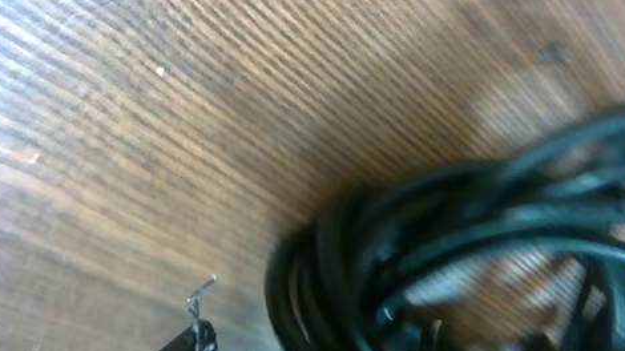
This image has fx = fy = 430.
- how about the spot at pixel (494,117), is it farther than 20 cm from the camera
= nope
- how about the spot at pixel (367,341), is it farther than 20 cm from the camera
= nope
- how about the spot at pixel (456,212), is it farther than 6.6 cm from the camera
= yep
